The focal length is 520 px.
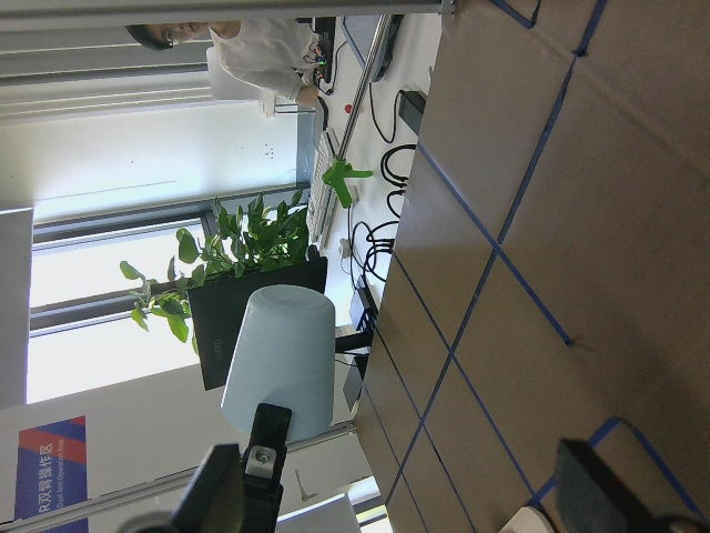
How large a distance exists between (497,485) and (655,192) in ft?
1.71

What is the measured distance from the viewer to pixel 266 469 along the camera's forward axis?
1.030 feet

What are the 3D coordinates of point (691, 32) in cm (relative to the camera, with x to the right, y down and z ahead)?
(24.5, -17.1, 37.4)

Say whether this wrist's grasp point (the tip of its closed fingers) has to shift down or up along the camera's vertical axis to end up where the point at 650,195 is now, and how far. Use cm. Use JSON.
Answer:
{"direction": "up", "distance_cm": 11.7}

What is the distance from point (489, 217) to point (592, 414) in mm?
259

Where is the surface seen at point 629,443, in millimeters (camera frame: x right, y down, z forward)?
(269, 175, 509)

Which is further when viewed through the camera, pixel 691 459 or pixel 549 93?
pixel 549 93

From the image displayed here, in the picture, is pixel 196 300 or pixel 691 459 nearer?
pixel 691 459

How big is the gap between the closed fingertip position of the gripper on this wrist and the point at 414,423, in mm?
921

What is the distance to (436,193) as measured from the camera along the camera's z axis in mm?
775

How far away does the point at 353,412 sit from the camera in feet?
5.00

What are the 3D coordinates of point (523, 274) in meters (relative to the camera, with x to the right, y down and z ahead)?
(0.198, 0.010, 0.616)

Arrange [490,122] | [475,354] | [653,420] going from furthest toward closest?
[475,354] > [490,122] > [653,420]

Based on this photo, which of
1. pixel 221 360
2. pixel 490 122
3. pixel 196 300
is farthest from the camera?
pixel 221 360

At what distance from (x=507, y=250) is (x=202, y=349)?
0.86 metres

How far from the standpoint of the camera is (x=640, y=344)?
474 millimetres

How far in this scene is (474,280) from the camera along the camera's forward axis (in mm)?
720

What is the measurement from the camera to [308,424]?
1.117 ft

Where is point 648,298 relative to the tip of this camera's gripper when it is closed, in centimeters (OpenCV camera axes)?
(24.6, -3.0, 29.6)

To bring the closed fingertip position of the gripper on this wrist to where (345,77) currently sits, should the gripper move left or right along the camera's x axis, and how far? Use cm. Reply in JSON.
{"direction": "left", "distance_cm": 3.9}

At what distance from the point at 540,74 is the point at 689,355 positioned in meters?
0.30

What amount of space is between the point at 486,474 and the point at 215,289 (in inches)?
25.79

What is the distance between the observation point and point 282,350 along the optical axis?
1.083 feet

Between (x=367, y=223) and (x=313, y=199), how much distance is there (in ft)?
1.30

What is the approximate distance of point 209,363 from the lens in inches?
51.38

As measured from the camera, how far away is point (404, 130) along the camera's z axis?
985 mm

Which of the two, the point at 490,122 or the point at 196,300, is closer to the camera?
the point at 490,122
